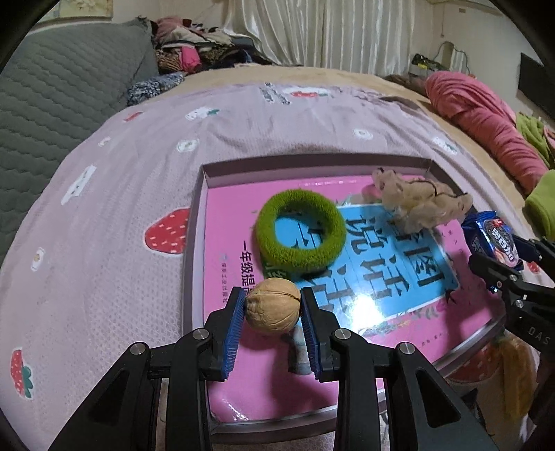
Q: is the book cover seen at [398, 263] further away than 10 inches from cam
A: no
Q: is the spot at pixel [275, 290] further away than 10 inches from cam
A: no
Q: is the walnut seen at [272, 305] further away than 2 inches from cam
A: yes
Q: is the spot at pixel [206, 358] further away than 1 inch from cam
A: yes
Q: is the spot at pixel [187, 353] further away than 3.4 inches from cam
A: no
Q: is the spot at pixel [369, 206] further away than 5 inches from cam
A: yes
